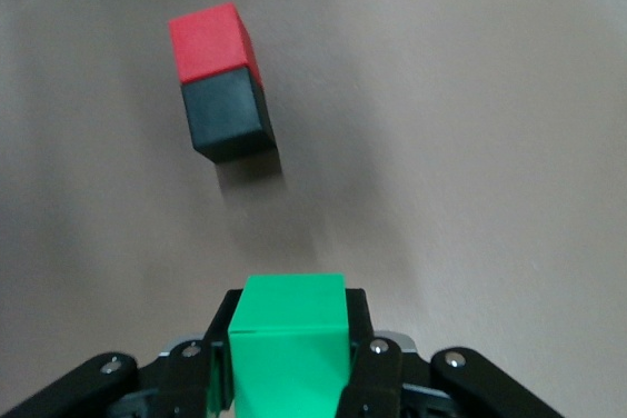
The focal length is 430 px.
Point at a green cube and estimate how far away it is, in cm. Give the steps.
Pixel: (288, 331)
Endpoints: (231, 347), (348, 347)
Apparent size = 348 - 231 = 117 px
True size ≈ 3.2 cm
Distance = focal length · true size / apparent size = 430 · 3.2 / 117 = 11.8 cm
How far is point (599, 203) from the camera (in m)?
0.22
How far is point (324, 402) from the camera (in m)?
0.12
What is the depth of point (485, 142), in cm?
22.7
